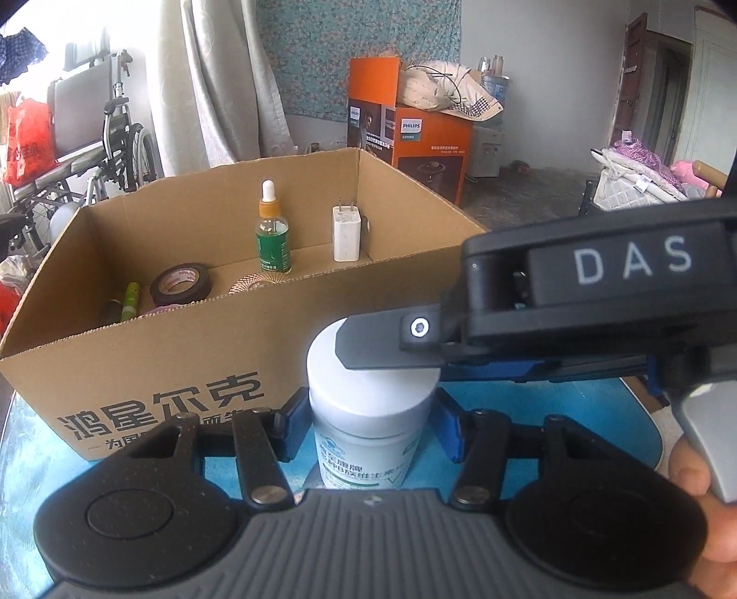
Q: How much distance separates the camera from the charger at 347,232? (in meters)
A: Roughly 0.368 meters.
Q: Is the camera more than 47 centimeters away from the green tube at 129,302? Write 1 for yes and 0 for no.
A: 0
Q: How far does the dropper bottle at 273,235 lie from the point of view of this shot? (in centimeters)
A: 32.8 centimeters, roughly.
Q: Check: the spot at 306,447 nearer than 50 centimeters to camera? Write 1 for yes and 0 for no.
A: 1
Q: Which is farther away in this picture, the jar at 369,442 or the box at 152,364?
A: The box sits farther back.
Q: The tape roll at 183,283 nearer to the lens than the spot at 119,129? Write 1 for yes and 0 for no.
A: 1
